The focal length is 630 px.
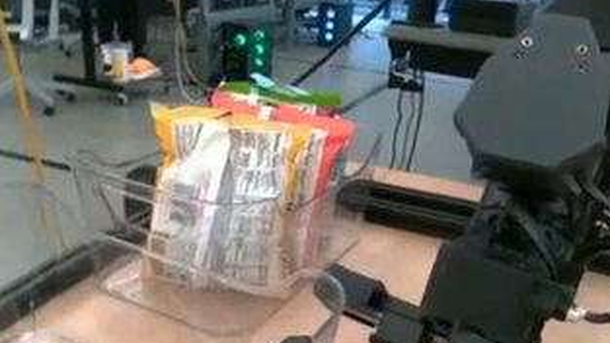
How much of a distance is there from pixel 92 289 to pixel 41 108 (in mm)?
3920

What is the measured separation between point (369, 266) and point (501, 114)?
0.310m

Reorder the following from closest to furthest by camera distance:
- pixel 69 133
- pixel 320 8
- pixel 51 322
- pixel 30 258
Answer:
pixel 51 322 → pixel 30 258 → pixel 69 133 → pixel 320 8

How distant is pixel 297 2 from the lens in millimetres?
5397

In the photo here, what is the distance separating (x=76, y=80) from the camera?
14.462ft

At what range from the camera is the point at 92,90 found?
4.557 m

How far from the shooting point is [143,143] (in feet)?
11.868

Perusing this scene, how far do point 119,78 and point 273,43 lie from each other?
61.96 inches

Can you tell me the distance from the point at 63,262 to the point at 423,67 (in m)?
0.724

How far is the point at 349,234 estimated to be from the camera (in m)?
0.601

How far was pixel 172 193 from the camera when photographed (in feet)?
1.606

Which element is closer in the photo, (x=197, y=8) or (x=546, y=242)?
(x=546, y=242)

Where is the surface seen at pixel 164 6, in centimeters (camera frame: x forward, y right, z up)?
(466.8, -99.7, 115.8)

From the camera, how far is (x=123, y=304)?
0.475 m

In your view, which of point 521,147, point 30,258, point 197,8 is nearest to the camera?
point 521,147

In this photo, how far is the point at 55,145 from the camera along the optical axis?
3.475m

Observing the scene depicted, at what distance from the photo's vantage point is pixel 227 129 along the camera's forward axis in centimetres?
49.6

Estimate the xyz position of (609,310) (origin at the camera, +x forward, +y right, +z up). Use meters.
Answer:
(0.511, 0.254, -0.116)

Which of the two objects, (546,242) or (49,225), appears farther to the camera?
(49,225)

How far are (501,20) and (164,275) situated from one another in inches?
29.26

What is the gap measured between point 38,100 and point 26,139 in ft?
2.459

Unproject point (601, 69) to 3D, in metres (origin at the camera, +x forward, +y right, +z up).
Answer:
(0.268, 0.124, 0.043)
